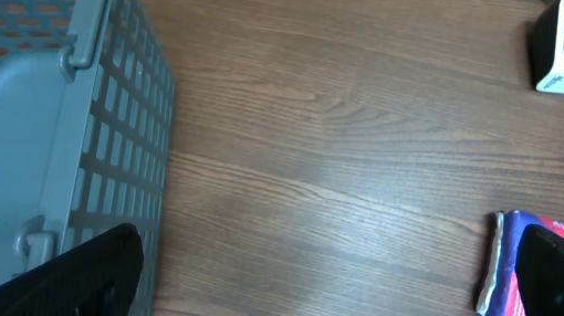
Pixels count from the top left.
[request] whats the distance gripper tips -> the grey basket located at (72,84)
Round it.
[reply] About 8 inches from the grey basket located at (72,84).
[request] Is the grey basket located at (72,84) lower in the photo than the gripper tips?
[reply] No.
